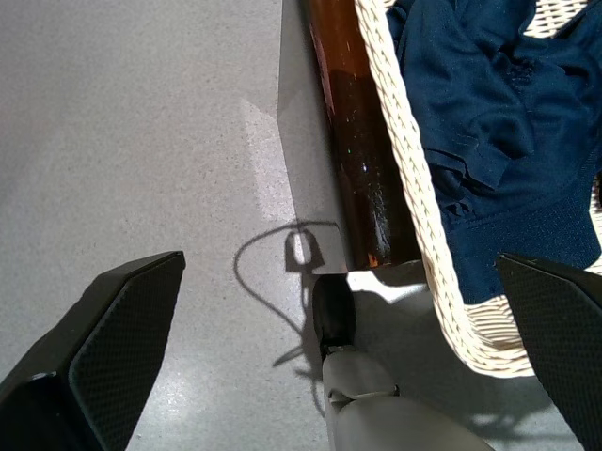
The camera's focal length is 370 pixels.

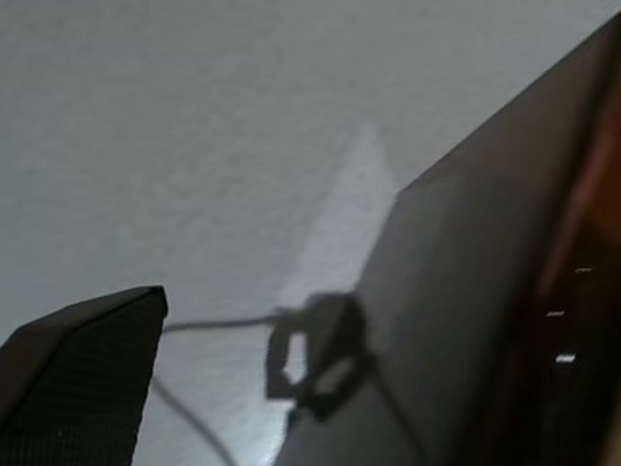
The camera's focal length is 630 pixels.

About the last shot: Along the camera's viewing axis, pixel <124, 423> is 95mm out.
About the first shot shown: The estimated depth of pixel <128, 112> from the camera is 655mm.
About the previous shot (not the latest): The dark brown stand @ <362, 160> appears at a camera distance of 279mm.
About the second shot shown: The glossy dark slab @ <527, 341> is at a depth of 221mm.
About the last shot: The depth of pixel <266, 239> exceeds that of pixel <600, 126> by 319mm.
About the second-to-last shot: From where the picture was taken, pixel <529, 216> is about 246mm away.
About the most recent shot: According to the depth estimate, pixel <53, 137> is 589mm from the camera.
